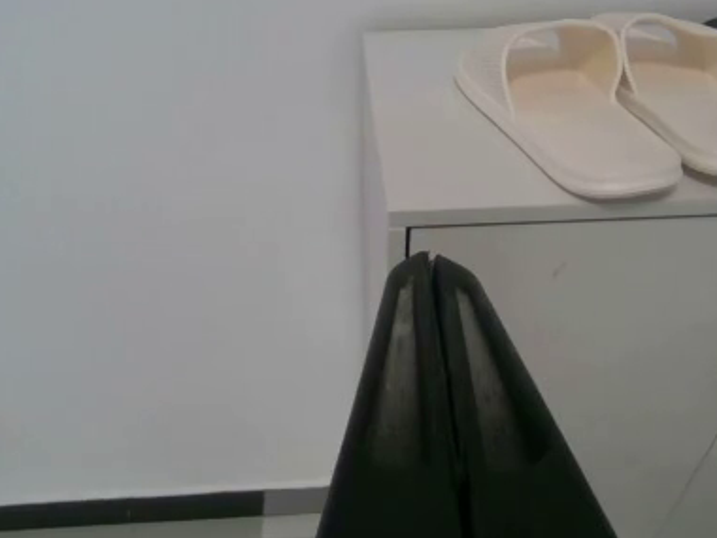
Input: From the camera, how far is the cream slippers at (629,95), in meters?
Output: Roughly 0.339 meters.
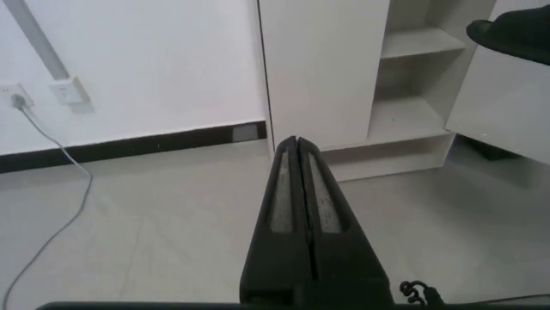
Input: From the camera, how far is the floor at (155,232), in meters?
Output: Roughly 0.676 meters.
